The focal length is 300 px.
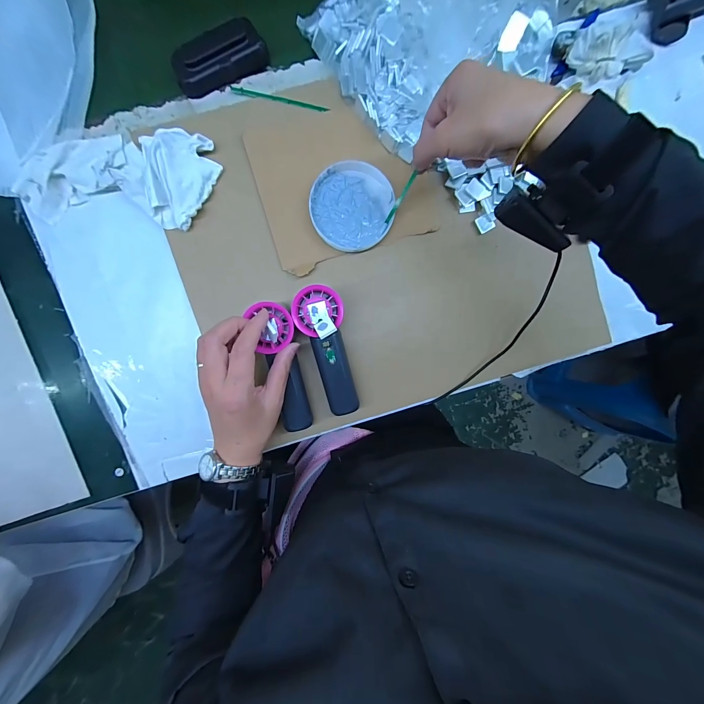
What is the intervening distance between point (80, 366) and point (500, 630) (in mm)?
486

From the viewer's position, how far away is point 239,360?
0.927 feet

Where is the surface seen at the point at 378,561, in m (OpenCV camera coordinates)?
(0.017, 0.137, 0.198)

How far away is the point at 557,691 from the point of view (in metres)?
0.126

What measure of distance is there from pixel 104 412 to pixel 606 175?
22.02 inches

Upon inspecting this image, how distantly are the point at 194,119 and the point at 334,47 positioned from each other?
185mm

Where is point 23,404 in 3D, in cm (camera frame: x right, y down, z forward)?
(-41.3, 6.6, 38.2)

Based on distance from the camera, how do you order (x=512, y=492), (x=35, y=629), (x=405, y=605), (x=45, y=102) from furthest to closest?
(x=35, y=629), (x=45, y=102), (x=512, y=492), (x=405, y=605)

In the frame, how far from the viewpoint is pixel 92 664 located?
3.910 ft

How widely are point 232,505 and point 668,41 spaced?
2.503 feet

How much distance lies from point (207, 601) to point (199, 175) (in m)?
0.457

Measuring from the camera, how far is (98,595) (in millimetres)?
501

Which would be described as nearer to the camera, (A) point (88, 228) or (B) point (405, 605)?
(B) point (405, 605)

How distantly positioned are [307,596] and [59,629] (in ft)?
1.803

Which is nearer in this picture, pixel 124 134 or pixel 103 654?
pixel 124 134

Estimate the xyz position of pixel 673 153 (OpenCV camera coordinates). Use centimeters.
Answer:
(21.0, -13.0, 19.8)

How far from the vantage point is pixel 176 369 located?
0.386 meters

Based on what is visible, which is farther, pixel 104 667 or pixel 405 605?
pixel 104 667

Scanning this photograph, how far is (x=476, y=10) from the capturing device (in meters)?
0.264

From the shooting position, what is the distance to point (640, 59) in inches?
13.90

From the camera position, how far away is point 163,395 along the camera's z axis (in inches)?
15.20

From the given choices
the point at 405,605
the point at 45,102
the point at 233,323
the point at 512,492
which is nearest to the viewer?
the point at 405,605

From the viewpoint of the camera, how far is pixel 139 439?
38.6cm
